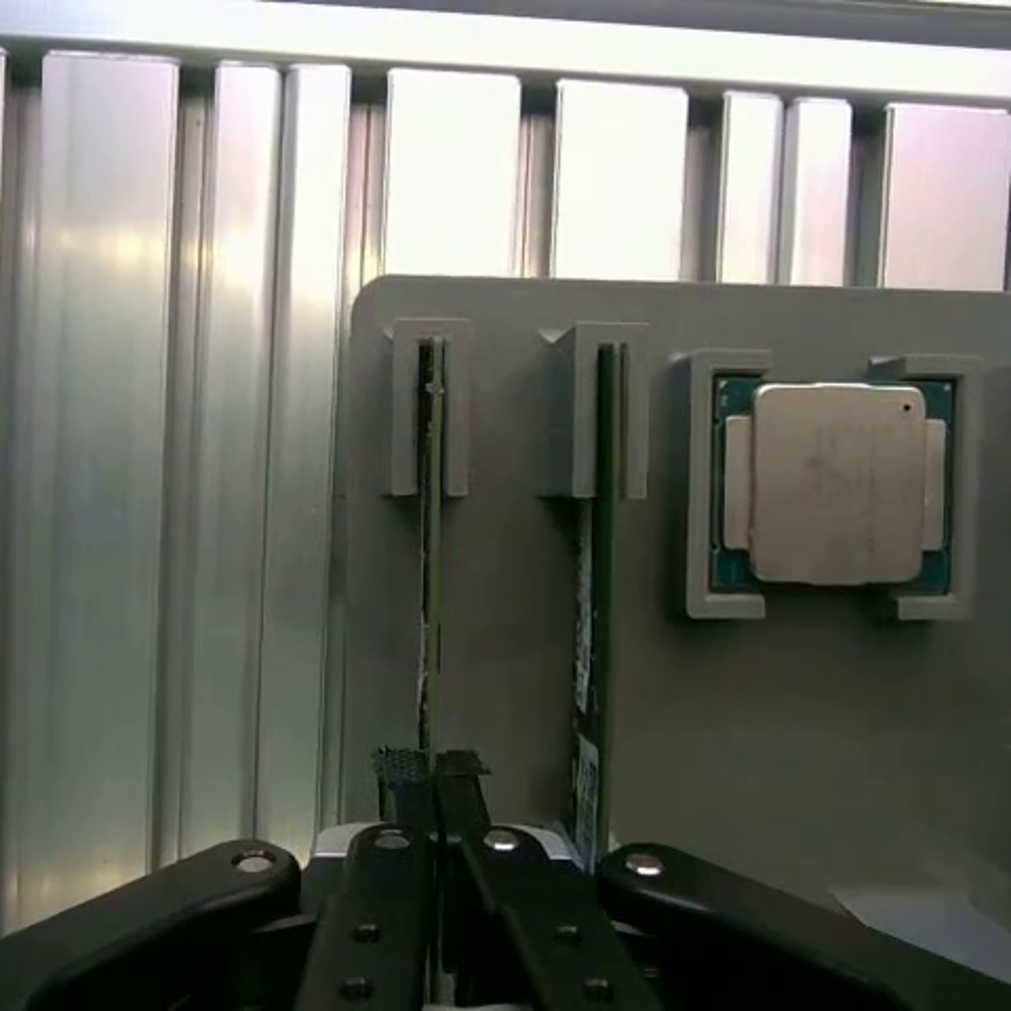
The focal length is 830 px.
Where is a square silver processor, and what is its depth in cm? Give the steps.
Location: (839, 447)
Edge pixels: (838, 384), (838, 584)
Size in the image = 584 - 384 = 200 px
Actual size ≈ 4.3 cm
Distance from the camera = focal length * actual size / size in the image = 830 * 4.3 / 200 = 17.8 cm
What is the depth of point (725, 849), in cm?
19.2
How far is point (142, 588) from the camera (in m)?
0.195
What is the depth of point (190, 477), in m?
0.196
